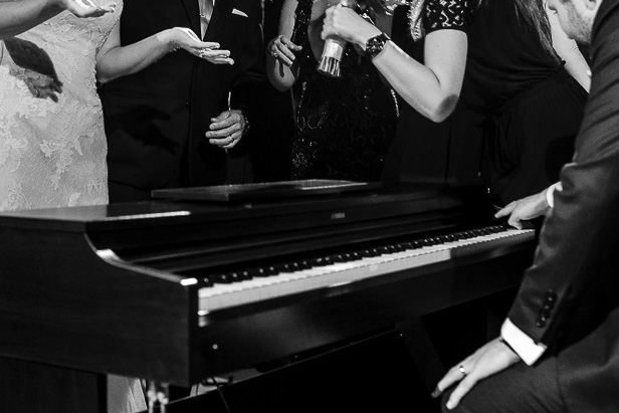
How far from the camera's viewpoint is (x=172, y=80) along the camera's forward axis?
381 cm

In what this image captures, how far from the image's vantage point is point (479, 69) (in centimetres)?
324

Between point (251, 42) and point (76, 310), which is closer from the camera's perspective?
point (76, 310)

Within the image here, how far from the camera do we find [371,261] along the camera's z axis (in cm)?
230

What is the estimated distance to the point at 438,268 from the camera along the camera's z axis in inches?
97.5

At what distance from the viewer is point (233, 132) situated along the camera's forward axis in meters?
3.59

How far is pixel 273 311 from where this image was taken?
1.94 m

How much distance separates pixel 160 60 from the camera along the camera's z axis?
3806mm

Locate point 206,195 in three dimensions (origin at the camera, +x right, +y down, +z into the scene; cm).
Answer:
(-23, -3, 229)

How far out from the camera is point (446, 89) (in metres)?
2.93

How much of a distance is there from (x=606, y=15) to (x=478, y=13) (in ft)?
3.32

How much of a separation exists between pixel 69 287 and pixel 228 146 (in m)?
1.78

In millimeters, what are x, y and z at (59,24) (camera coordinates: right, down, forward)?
(-780, -568, 3117)

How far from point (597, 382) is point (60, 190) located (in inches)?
68.3

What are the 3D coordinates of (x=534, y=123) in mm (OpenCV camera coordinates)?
(703, -262, 3211)

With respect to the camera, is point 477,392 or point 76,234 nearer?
point 76,234

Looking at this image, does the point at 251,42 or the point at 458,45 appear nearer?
the point at 458,45

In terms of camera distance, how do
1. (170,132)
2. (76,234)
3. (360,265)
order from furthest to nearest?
(170,132)
(360,265)
(76,234)

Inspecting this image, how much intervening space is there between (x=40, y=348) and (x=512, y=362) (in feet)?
3.18

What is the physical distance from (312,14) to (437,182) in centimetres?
86

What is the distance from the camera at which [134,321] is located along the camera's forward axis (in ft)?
5.85

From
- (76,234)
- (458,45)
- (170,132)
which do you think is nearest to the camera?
(76,234)

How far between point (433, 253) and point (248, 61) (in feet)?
6.01
